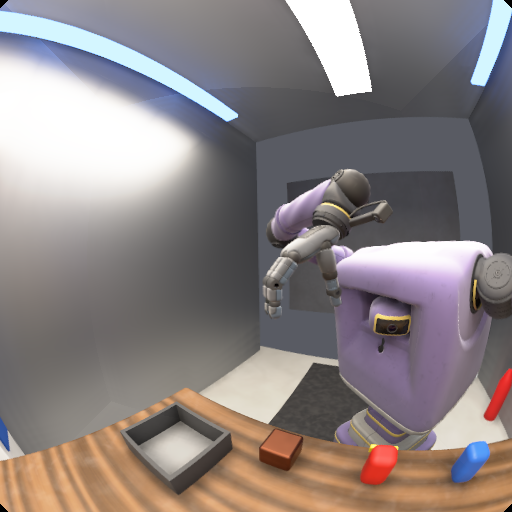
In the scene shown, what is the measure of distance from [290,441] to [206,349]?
151.7cm

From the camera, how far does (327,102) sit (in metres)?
1.458

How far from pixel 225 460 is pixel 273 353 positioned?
2.170 m

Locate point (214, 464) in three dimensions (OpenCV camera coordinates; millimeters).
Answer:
(-72, 361, 242)

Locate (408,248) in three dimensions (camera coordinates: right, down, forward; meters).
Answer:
(0.407, -0.020, 0.474)

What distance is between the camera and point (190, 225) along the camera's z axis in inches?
59.70

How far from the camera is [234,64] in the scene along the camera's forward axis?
3.427ft

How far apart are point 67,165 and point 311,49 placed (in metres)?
1.568

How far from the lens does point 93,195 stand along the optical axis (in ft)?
2.904

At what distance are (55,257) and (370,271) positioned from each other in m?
1.259

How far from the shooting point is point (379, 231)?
317.2 cm

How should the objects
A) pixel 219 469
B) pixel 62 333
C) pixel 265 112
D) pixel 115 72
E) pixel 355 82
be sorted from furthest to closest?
pixel 265 112 → pixel 355 82 → pixel 115 72 → pixel 62 333 → pixel 219 469

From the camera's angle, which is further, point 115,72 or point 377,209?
point 115,72

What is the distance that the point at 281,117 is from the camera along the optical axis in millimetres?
1761

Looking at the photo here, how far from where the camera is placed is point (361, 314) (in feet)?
1.717

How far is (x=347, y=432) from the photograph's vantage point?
0.577 metres

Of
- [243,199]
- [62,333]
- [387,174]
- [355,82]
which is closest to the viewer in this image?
[62,333]

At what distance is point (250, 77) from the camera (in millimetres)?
1193

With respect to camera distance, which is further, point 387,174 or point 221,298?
point 387,174

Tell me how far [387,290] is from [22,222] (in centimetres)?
136.6

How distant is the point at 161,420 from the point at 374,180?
3.956 m

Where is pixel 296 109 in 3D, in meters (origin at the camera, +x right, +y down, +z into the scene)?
(0.367, -1.329, 1.613)

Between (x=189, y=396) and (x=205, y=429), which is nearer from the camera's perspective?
(x=205, y=429)
